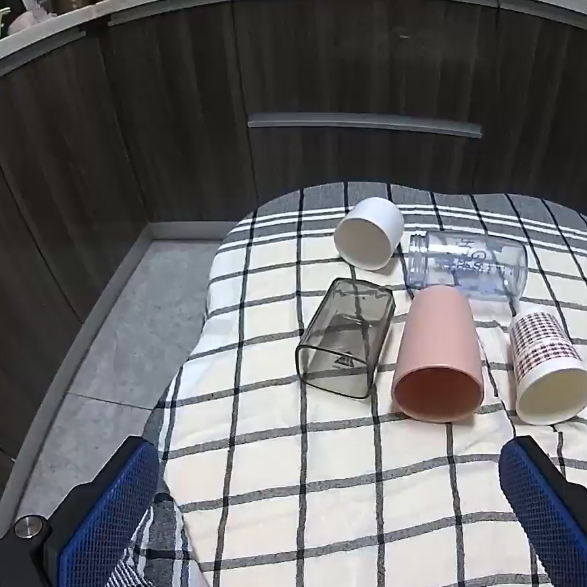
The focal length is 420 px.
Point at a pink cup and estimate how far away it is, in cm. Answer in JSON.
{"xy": [436, 346], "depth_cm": 31.0}
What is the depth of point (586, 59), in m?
0.696
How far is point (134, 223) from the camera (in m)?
1.167
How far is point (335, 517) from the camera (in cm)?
28.8
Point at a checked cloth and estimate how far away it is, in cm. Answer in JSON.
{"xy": [350, 538], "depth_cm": 27.6}
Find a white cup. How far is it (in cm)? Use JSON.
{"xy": [369, 234], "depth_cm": 43.8}
